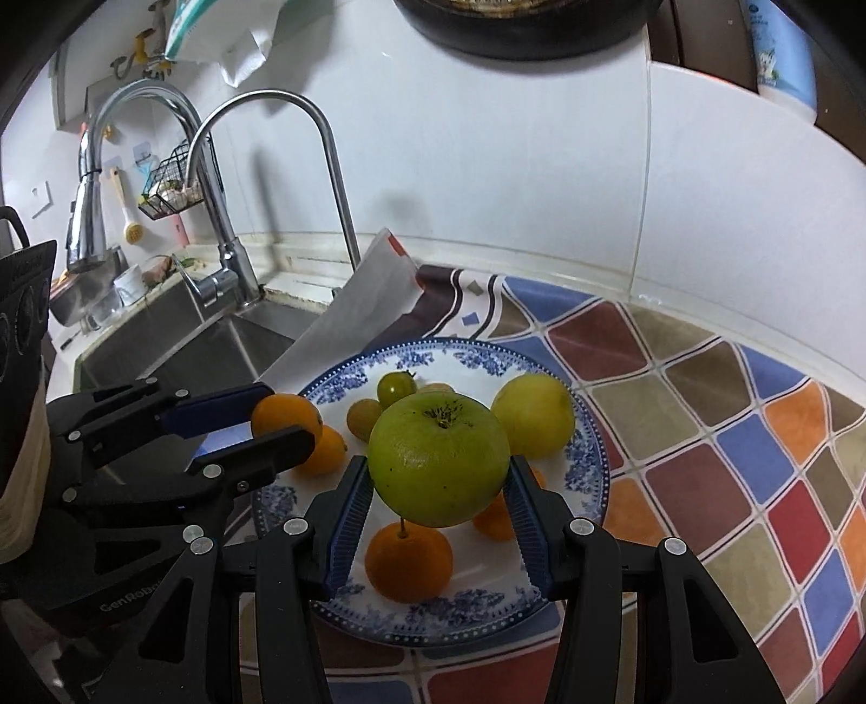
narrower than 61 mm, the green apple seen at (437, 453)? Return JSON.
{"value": true}
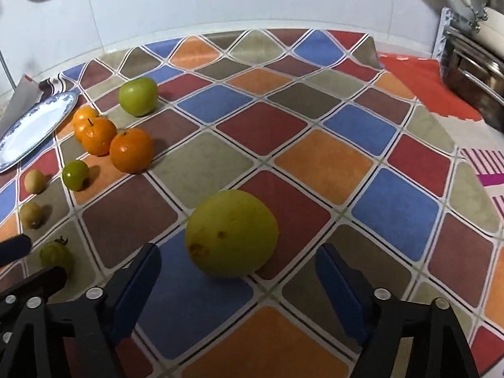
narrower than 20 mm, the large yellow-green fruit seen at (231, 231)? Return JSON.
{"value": false}
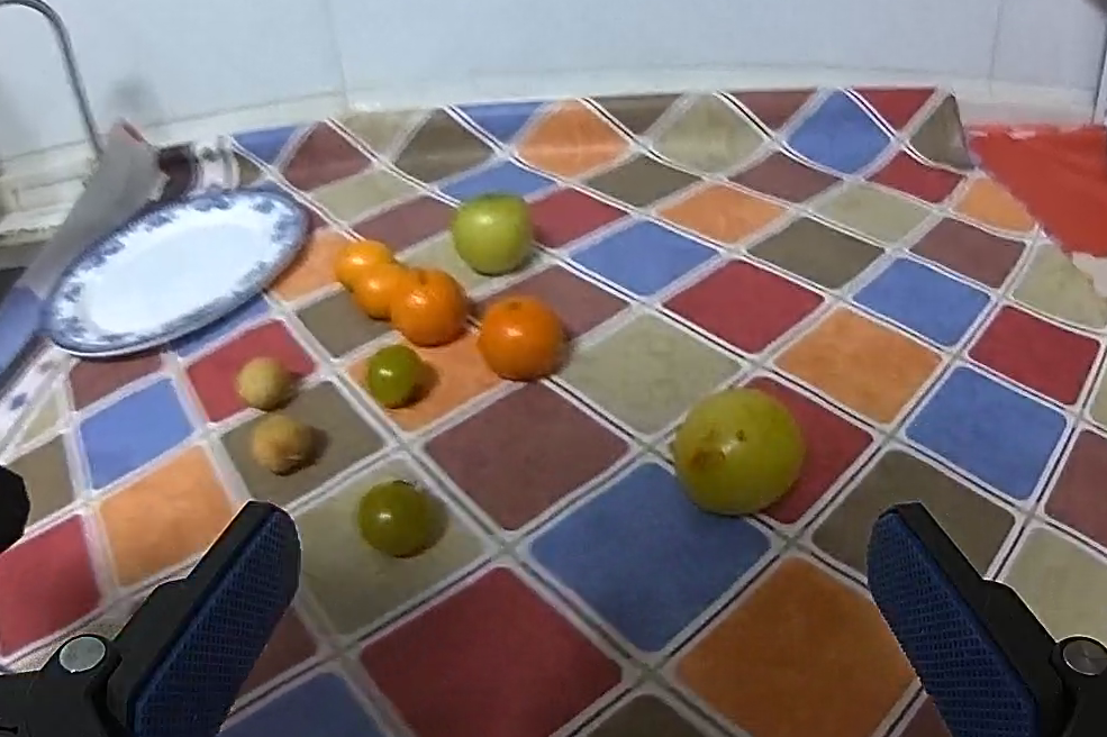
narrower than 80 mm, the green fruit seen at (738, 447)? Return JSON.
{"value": true}
